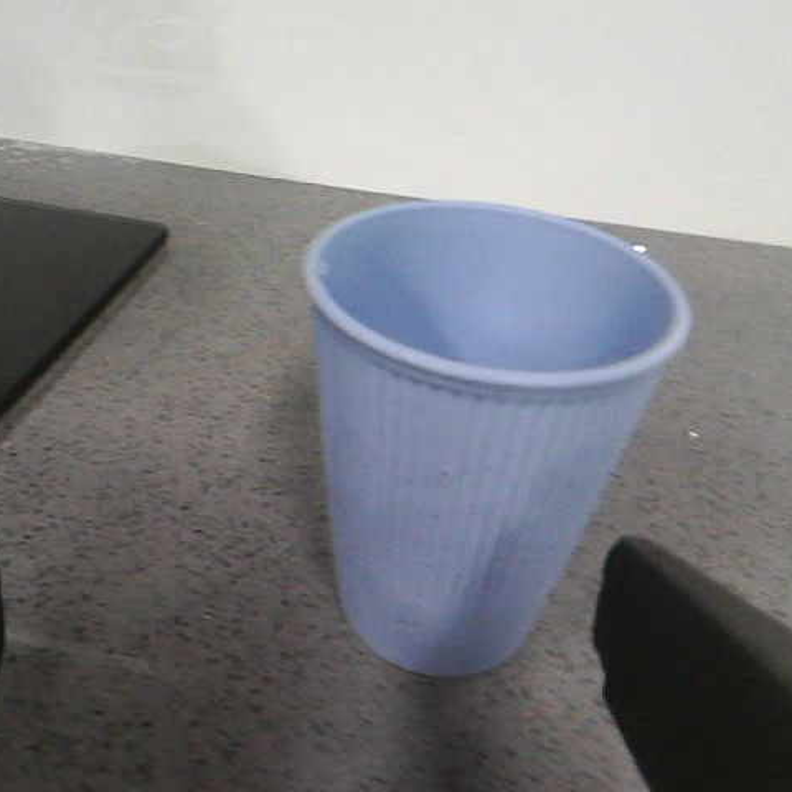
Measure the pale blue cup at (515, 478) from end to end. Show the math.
Actual span ≈ 10.8 cm
Edges: (488, 204), (531, 627)
Span in pixels = sqrt((531 - 488)^2 + (627 - 204)^2) = 425 px
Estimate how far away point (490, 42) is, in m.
0.434
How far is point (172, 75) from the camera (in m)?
0.482
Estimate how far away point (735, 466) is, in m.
0.293
